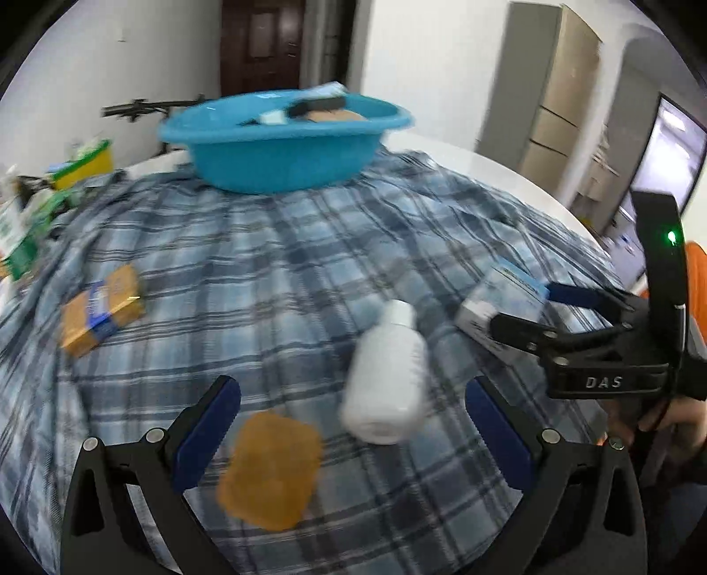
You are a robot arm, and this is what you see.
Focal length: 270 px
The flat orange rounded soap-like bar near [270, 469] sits 11.2 cm from the camera.
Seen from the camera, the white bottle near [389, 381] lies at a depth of 11.7 cm.
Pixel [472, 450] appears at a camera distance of 13.2 cm.
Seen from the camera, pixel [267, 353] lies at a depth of 16.3 cm.
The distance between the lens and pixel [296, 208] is 27.7 cm.
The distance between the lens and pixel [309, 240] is 24.4 cm.
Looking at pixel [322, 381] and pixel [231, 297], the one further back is pixel [231, 297].
